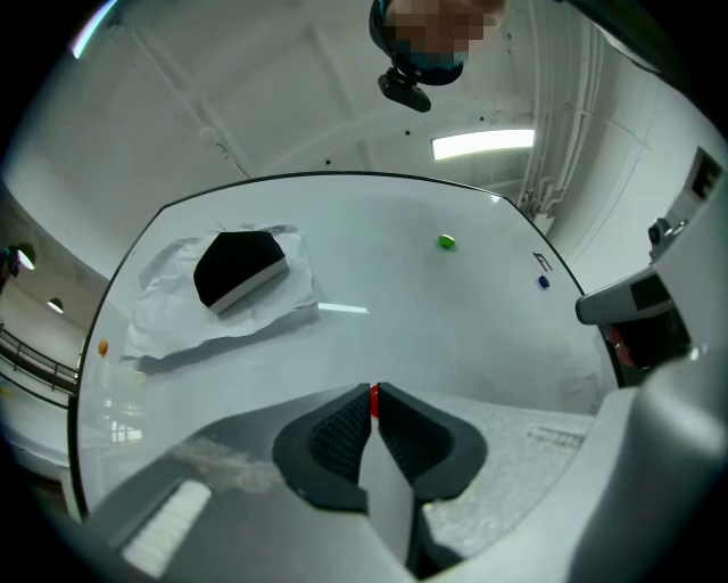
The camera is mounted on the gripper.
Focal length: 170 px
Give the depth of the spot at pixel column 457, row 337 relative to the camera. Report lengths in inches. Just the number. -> 7.3
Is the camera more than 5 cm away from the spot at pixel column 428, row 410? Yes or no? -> Yes
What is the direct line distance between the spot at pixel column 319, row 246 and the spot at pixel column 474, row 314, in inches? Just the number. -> 9.3
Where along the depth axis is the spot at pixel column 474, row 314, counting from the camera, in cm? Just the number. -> 20.4
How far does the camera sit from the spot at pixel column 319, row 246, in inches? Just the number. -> 9.5
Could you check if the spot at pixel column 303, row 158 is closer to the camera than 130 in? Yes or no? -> Yes
